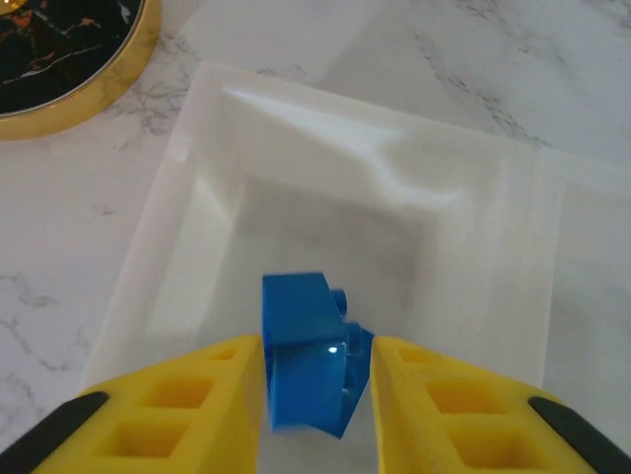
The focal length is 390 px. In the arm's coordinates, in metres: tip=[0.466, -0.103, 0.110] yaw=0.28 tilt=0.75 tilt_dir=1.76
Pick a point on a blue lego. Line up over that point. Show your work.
Blue lego: at (316, 353)
Spot straight below the gripper: (318, 355)
Offset right in the image ≈ -0.001 m
Offset up in the image ≈ 0.001 m
Image right, in the arm's axes = (cos(yaw), sin(yaw)) = (cos(0.28), sin(0.28)) = (0.961, 0.276)
Image up, in the arm's axes = (-sin(yaw), cos(yaw)) = (-0.276, 0.961)
Move = offset right · image right + offset up · image up = -0.001 · (0.961, 0.276) + 0.001 · (-0.276, 0.961) = (-0.001, 0.001) m
Goal = tip + move = (0.466, -0.103) + (-0.001, 0.001) = (0.465, -0.102) m
Distance to move = √((-0.001)² + 0.001²) = 0.001 m
Lined up already (within 0.02 m)? 0.001 < 0.02, so yes
